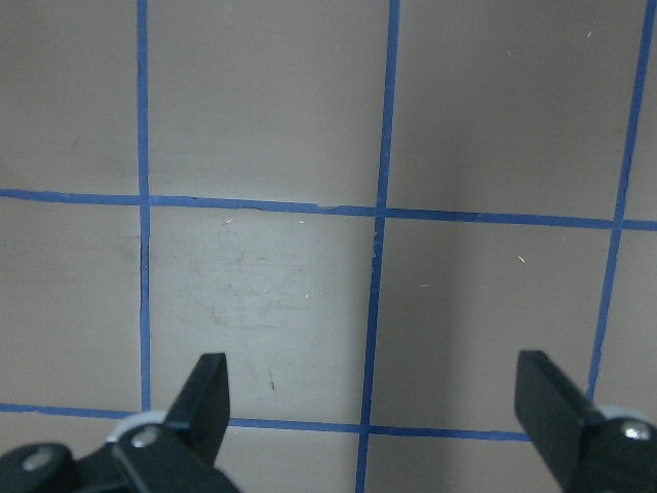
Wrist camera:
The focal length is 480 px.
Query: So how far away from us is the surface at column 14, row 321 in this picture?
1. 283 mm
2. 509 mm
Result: 2.
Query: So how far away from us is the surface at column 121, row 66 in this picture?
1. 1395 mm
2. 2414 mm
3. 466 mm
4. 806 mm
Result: 3.
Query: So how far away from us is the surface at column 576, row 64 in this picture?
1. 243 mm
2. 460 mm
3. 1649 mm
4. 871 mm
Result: 2.
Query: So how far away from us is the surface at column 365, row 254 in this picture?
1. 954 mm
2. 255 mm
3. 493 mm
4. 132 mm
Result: 3.
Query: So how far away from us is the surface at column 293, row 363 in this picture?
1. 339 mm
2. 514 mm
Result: 2.
